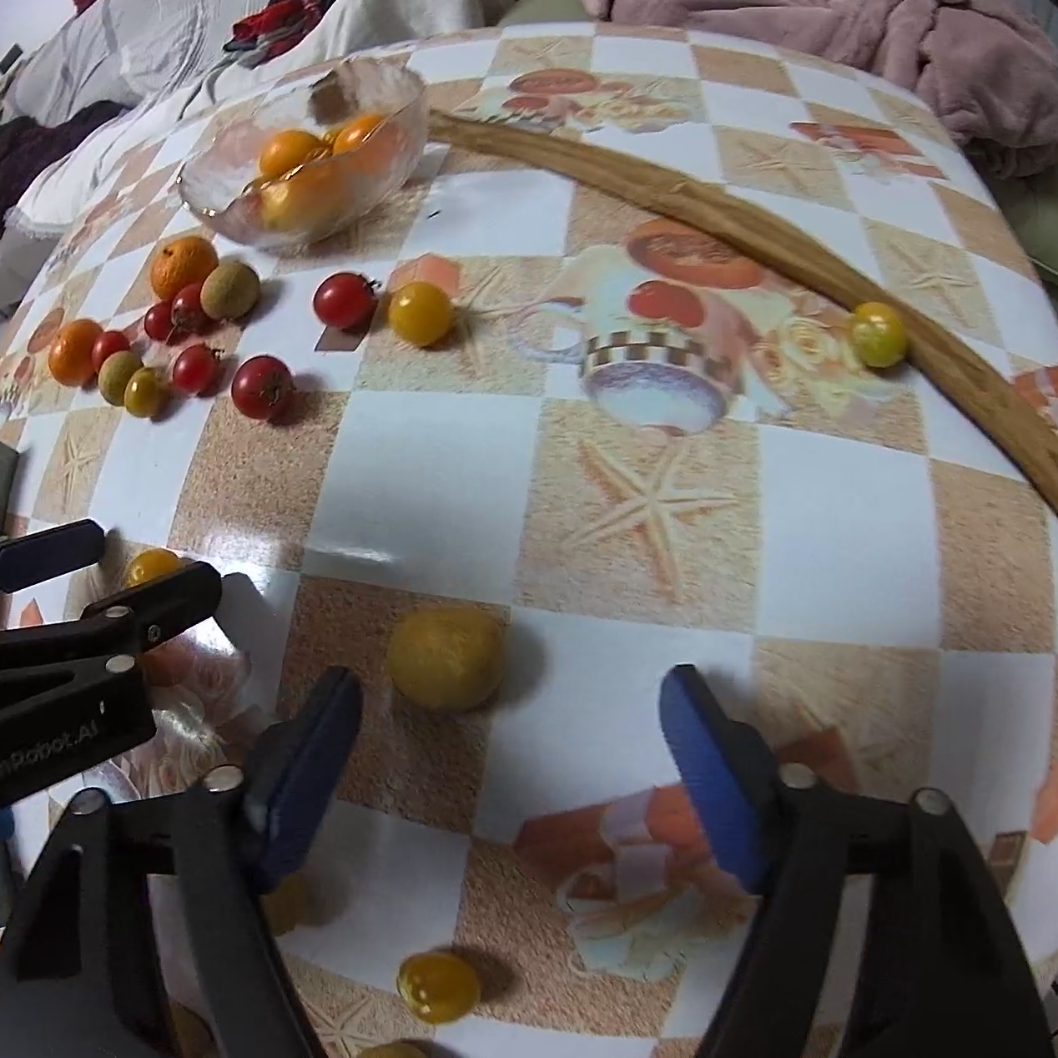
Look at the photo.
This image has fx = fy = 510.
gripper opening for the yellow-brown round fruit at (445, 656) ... 0.029 metres
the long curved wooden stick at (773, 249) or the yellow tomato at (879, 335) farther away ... the long curved wooden stick
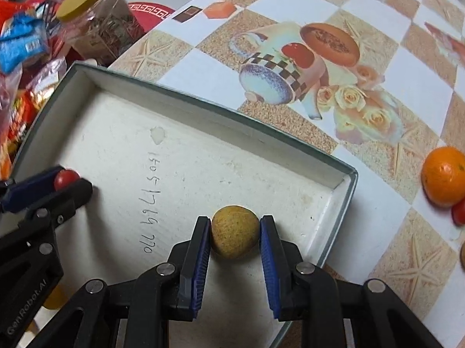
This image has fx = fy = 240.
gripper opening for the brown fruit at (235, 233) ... 0.022 metres
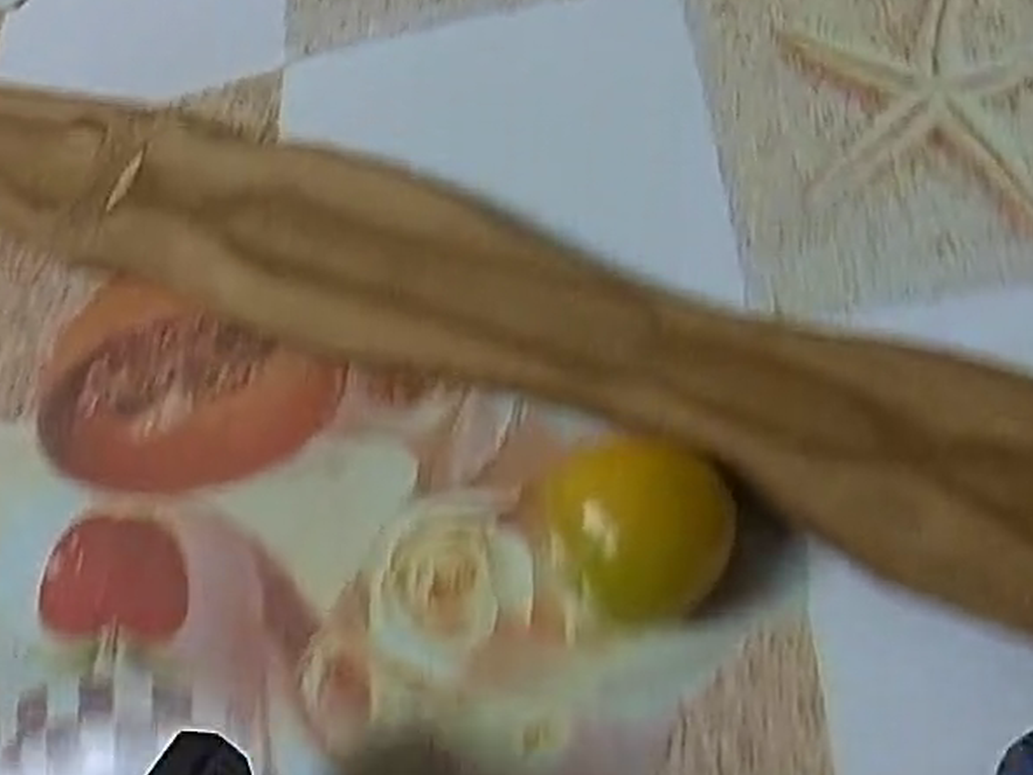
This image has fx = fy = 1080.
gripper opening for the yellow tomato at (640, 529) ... 0.020 metres
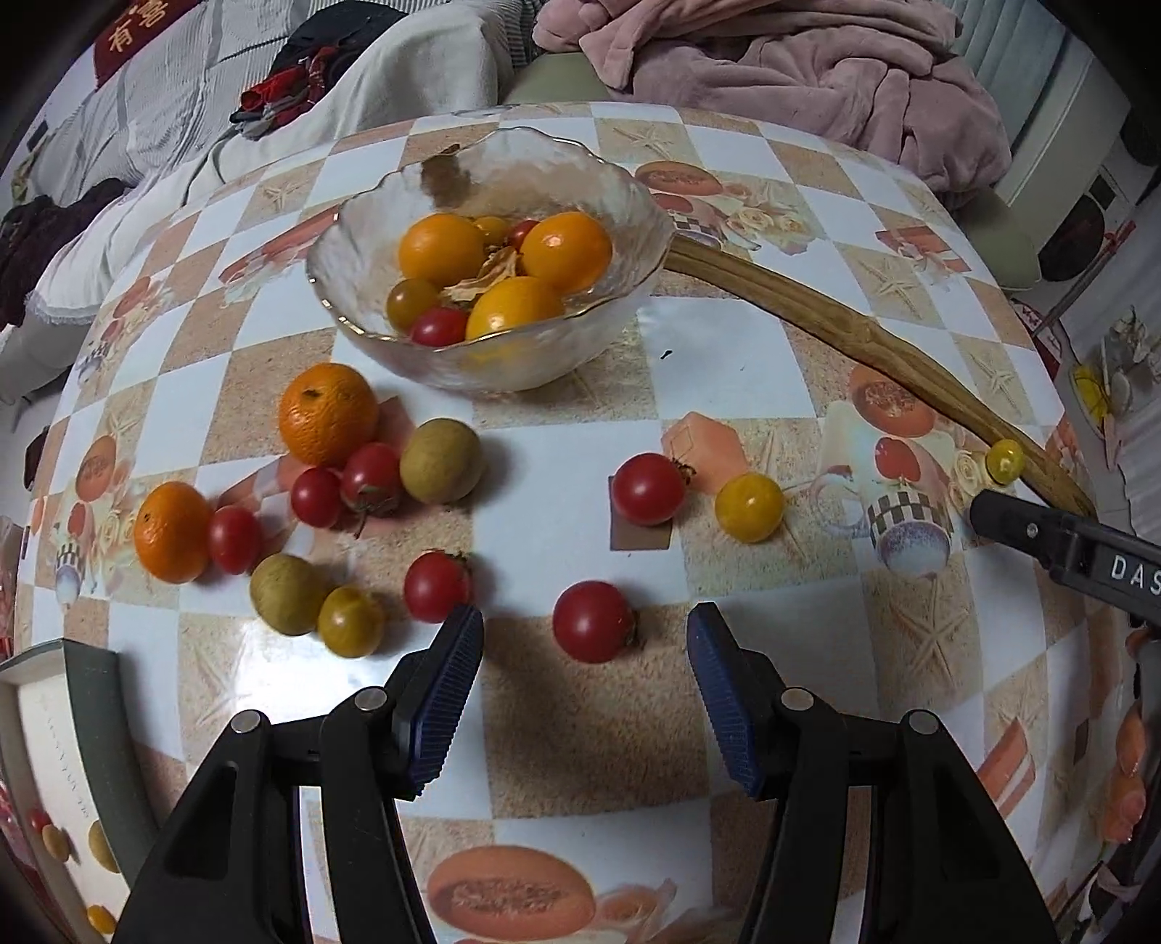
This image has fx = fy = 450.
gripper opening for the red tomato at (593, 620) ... 0.022 metres
